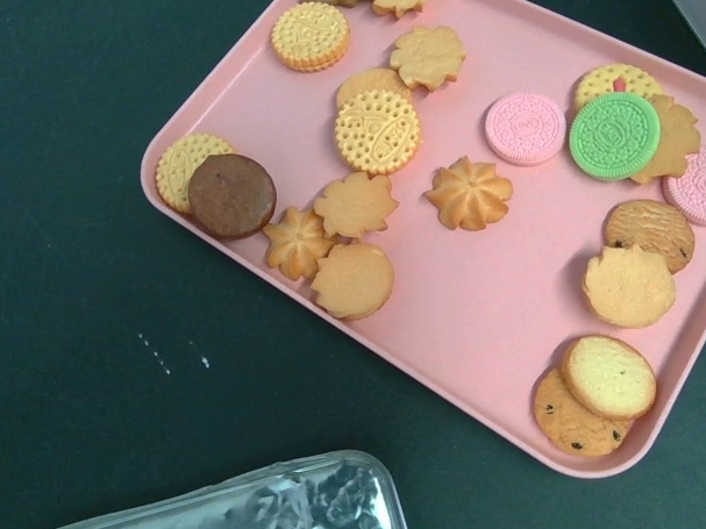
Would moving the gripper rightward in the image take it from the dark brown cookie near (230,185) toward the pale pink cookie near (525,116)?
Yes.

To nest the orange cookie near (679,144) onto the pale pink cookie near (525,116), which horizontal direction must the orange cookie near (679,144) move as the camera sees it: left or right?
Left.

